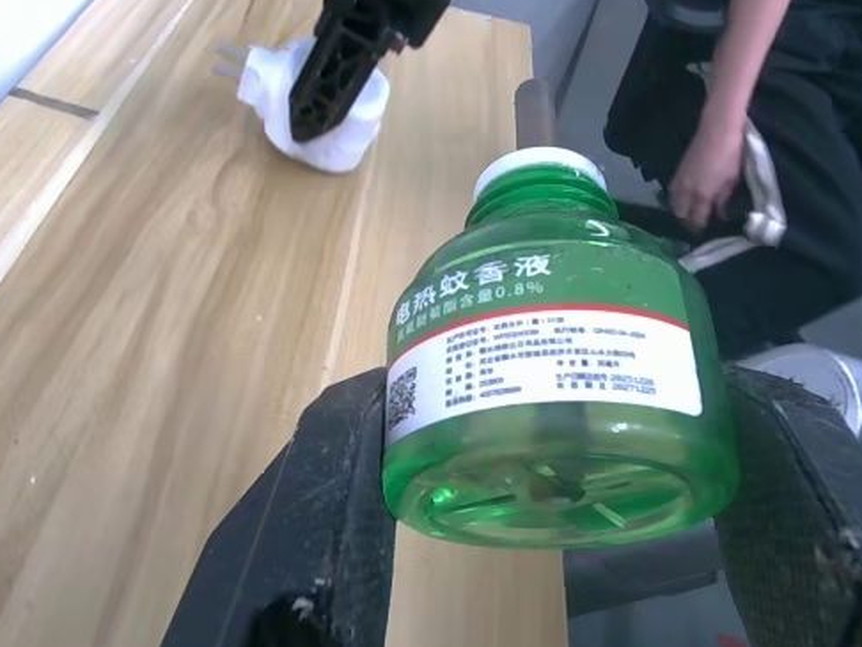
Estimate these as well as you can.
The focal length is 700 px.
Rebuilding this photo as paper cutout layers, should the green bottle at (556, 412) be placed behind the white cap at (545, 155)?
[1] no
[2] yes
1
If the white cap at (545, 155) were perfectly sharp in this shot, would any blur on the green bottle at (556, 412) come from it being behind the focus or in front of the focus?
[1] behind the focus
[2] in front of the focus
2
